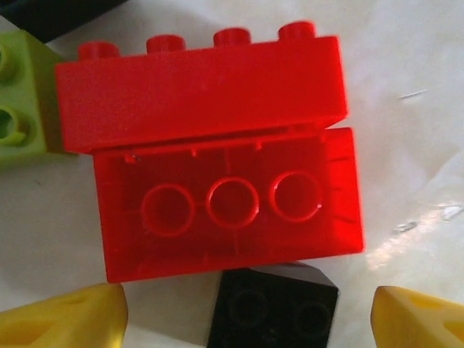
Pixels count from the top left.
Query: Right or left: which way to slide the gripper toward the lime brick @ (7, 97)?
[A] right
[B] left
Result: B
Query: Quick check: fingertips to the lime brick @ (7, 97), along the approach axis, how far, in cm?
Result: 1.3 centimeters
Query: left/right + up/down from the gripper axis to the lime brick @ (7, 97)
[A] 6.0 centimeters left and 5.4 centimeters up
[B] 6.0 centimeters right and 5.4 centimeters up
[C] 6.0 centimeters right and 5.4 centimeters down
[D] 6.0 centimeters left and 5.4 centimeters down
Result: A
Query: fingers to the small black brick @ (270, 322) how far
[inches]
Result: 0.4 inches
